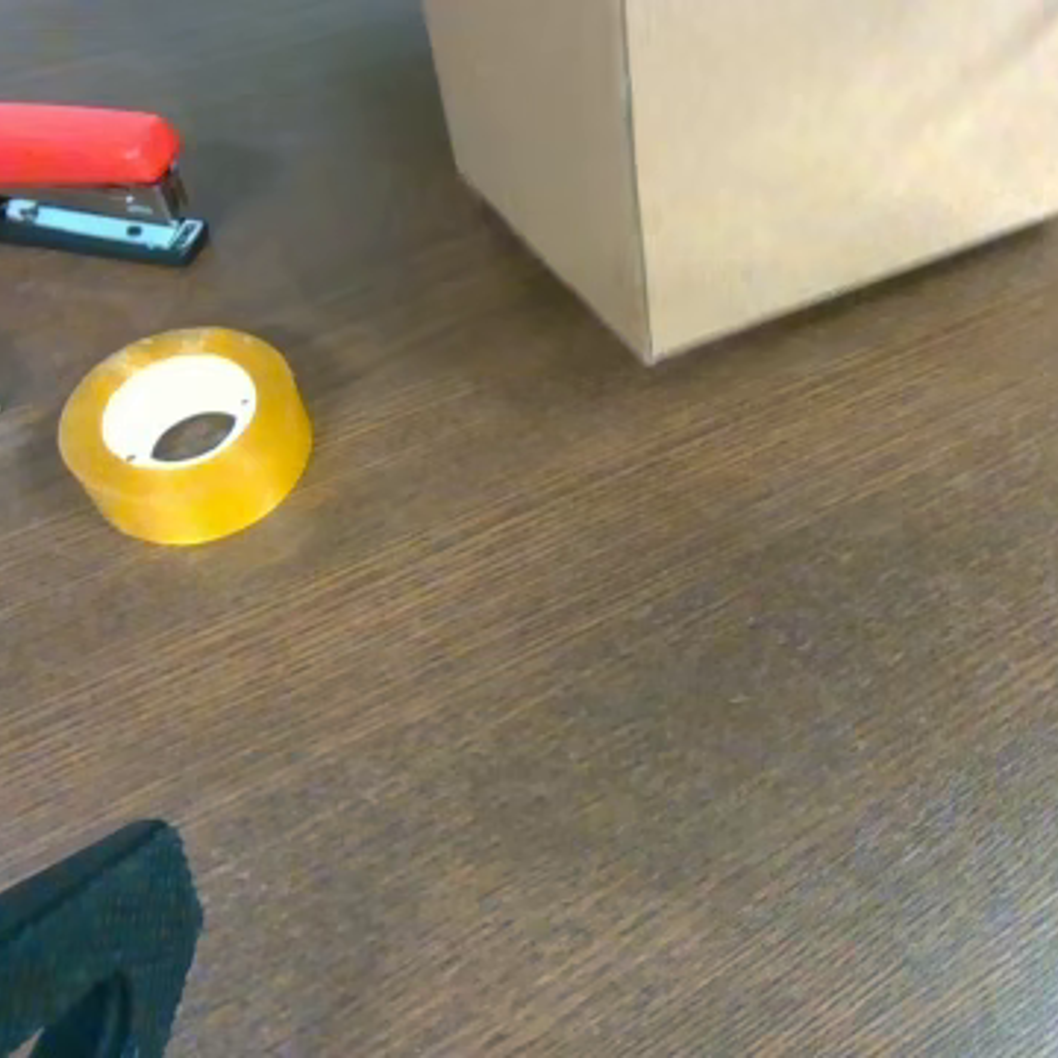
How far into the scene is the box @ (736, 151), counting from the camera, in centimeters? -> 18.8 cm.
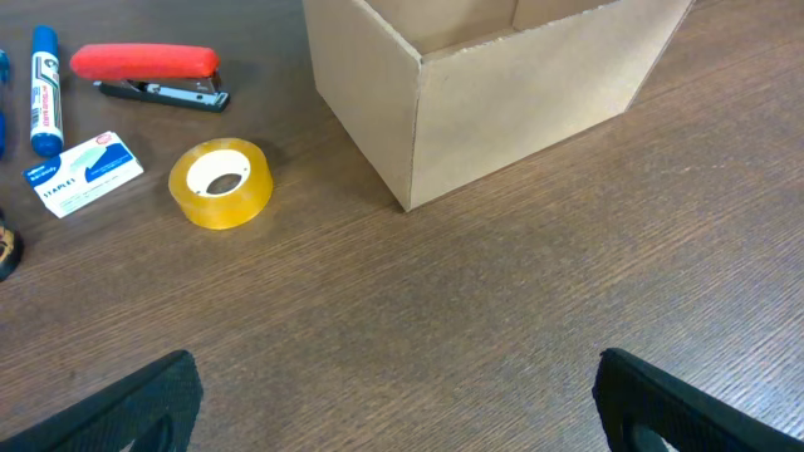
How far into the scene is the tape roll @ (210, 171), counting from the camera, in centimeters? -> 24.7 cm.
